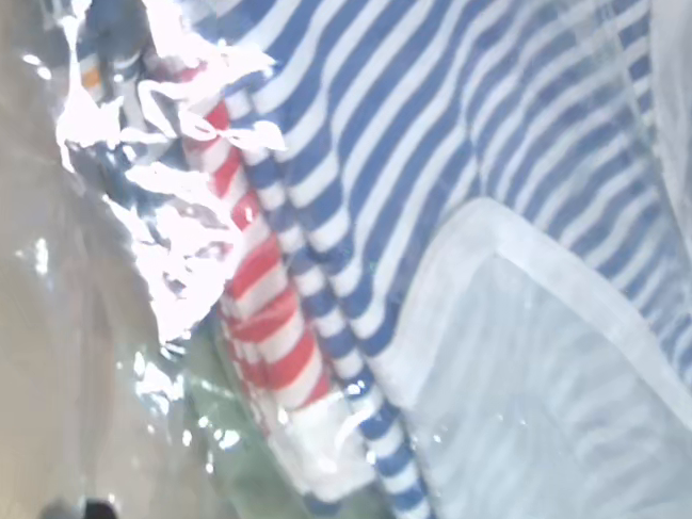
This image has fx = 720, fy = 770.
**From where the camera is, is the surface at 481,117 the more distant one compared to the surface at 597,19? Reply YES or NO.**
NO

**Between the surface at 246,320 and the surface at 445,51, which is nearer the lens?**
the surface at 246,320

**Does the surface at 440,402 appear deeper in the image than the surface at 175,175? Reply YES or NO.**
YES

